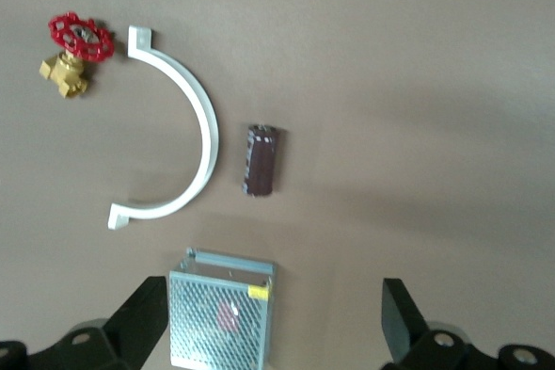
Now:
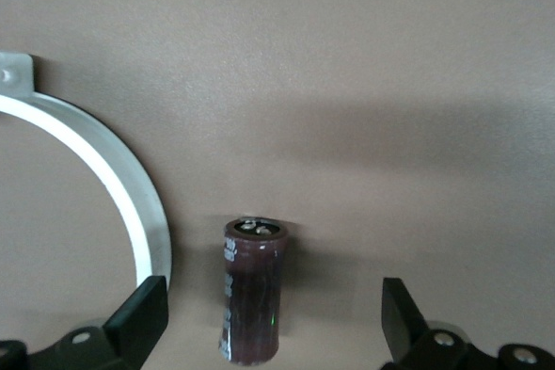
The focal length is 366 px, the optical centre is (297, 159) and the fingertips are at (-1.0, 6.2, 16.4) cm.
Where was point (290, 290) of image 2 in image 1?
[280, 166]
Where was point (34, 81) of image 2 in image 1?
[151, 42]
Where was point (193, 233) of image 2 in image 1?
[230, 131]
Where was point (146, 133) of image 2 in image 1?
[209, 75]
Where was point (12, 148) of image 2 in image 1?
[136, 79]
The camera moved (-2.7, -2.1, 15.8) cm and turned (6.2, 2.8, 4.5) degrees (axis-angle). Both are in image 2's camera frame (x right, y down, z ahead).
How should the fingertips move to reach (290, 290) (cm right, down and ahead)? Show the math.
In image 1: (280, 166)
Lens distortion: small
With the camera's turn undone = (280, 166) rotated by (-6.2, -2.8, -4.5) degrees = (264, 208)
Disparity in y = 208 − 290 = -82 px
Pixels from centre = 208 − 159 = 49 px
Depth = (focal length × move down − pixels from centre × move ahead) ÷ disparity = (366 × (-2.1) − 49 × 15.8) ÷ (-82) = (-768.6 − 774.2) ÷ (-82) = -1542.8 ÷ (-82) = 18.8 cm
Right of the camera = (x − centre x) × depth ÷ focal length = (290 − 297) × 18.8 ÷ 366 = -0.4 cm
Down from the camera = (y − centre y) × depth ÷ focal length = (290 − 159) × 18.8 ÷ 366 = 6.7 cm
Offset = (right, down, depth) − fingertips = (-0.4, 6.7, 18.8) − (-1.0, 6.2, 16.4) = (0.6, 0.5, 2.4) cm
Between the fingers? no
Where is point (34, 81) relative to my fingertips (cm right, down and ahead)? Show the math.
In image 1: (151, 42)
Lens distortion: small
With the camera's turn undone = (151, 42) rotated by (-6.2, -2.8, -4.5) degrees = (127, 95)
Disparity in x = 127 − 34 = 93 px
Pixels from centre = 127 − 297 = -170 px
Depth = (focal length × move right − pixels from centre × move ahead) ÷ disparity = (366 × (-2.7) − (-170) × 15.8) ÷ 93 = (-988.2 − (-2686)) ÷ 93 = 1697.8 ÷ 93 = 18.3 cm
Right of the camera = (x − centre x) × depth ÷ focal length = (34 − 297) × 18.3 ÷ 366 = -13.2 cm
Down from the camera = (y − centre y) × depth ÷ focal length = (81 − 159) × 18.3 ÷ 366 = -3.9 cm
Offset = (right, down, depth) − fingertips = (-13.2, -3.9, 18.3) − (-1.0, 6.2, 16.4) = (-12.2, -10.1, 1.9) cm
Between the fingers? no
